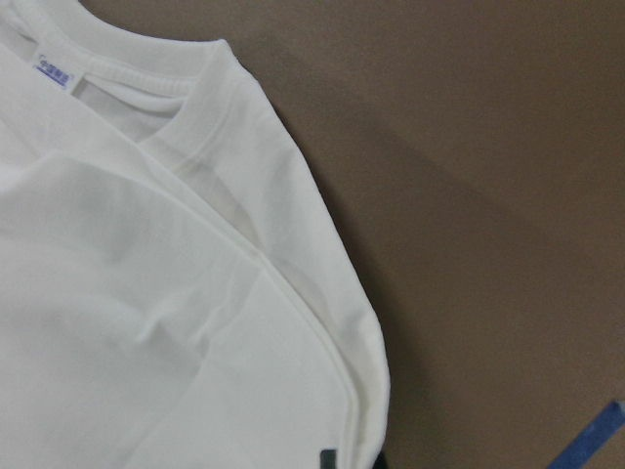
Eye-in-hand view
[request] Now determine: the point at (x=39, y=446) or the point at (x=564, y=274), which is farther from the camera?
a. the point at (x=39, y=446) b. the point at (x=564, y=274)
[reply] a
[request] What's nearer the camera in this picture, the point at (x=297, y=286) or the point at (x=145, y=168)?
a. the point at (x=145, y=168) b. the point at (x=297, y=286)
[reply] b
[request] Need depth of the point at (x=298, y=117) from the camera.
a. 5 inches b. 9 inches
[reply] b
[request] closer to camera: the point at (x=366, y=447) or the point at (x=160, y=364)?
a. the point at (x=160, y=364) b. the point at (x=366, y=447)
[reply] b
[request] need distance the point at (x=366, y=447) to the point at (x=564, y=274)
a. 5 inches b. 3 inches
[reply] a
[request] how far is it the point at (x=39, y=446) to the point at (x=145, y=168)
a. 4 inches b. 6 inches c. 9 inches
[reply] b
